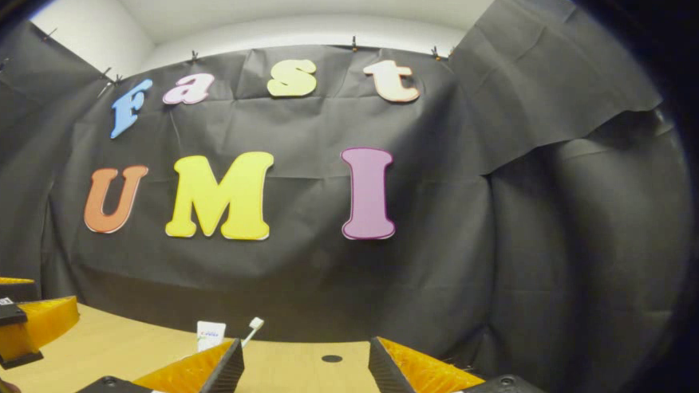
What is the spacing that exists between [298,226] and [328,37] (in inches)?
50.54

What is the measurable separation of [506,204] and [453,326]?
0.48 meters

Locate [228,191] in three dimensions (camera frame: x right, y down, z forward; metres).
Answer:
(-0.409, -0.027, 0.806)

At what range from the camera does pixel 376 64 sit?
3.657ft

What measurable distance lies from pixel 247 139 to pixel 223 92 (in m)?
0.37

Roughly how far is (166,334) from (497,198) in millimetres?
1222

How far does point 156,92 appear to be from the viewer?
3.214 feet

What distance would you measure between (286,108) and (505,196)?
2.974ft

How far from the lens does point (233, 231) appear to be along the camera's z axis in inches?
29.55

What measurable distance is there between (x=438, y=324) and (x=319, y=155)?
76.5 cm

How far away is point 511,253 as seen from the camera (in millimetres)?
680

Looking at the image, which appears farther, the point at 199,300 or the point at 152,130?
the point at 152,130

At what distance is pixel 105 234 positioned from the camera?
648 mm

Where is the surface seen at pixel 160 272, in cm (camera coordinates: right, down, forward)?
(-61.9, 26.9, 64.1)

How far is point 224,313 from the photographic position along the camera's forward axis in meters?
0.65

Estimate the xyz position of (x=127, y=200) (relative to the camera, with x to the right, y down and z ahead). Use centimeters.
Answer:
(-87.2, -1.8, 73.7)

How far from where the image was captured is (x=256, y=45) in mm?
1155

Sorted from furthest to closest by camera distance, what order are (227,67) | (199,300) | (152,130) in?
(227,67) > (152,130) > (199,300)

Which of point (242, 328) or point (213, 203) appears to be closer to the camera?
point (242, 328)

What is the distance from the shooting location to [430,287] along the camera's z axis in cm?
74.0

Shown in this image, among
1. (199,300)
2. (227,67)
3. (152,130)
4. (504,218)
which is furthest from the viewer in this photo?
(227,67)

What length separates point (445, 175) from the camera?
0.88m
